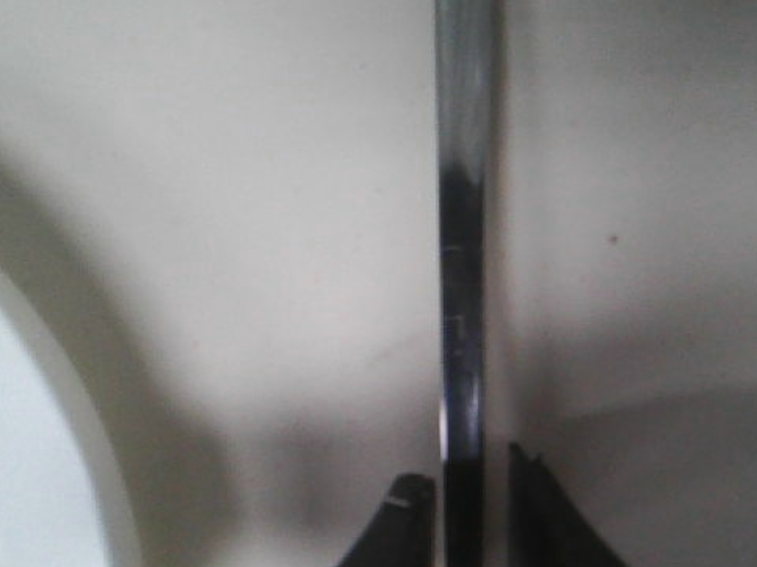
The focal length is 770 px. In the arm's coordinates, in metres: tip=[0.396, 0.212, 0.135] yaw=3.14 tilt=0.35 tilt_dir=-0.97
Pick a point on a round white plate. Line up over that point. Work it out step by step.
Round white plate: pixel (46, 505)
Spot straight below the gripper: (492, 509)
Error right in the image ≈ -0.075 m
Error up in the image ≈ 0.001 m
Image right, in the arm's axes = (cos(yaw), sin(yaw)) = (cos(3.14), sin(3.14)) = (-1.000, 0.002)
Image up, in the arm's axes = (-sin(yaw), cos(yaw)) = (-0.002, -1.000)
Move = error right × image right + error up × image up = -0.075 × (-1.000, 0.002) + 0.001 × (-0.002, -1.000) = (0.075, -0.001) m
Target = tip + move = (0.396, 0.212) + (0.075, -0.001) = (0.471, 0.211) m
Length of the move = √(0.075² + (-0.001)²) = 0.075 m
Lined up to begin with (within 0.02 m)? 0.075 ≥ 0.02, so no
